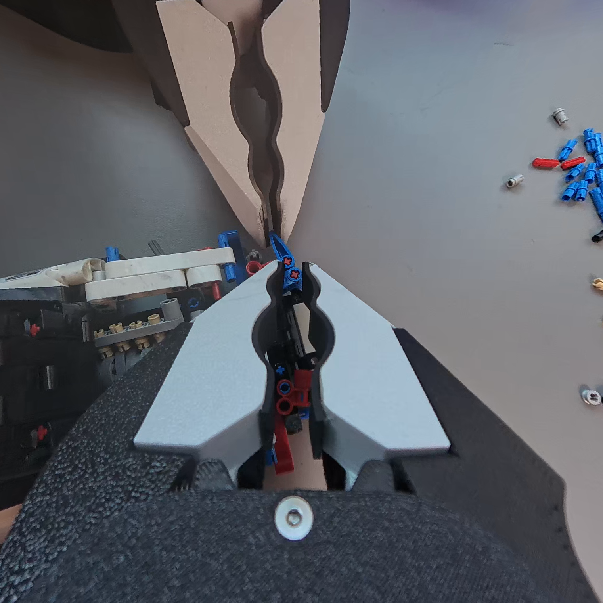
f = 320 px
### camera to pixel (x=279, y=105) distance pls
13.5 centimeters.

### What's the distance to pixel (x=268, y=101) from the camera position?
14.8 centimeters.

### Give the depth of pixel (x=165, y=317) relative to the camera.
14.1 centimeters.

